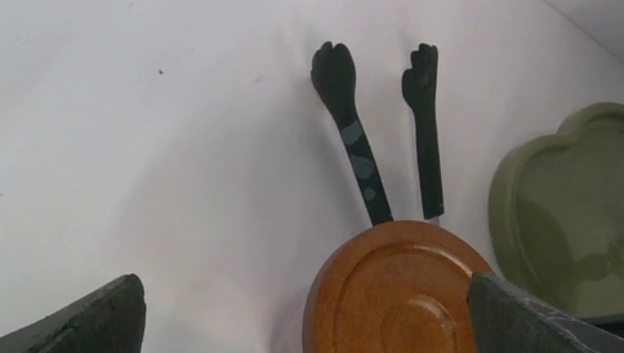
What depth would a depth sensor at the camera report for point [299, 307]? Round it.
33 cm from the camera.
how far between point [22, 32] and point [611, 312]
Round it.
45 cm
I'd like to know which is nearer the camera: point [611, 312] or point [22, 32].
It's point [22, 32].
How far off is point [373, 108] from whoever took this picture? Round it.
40 cm.
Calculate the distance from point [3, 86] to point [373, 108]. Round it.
Estimated: 23 cm.
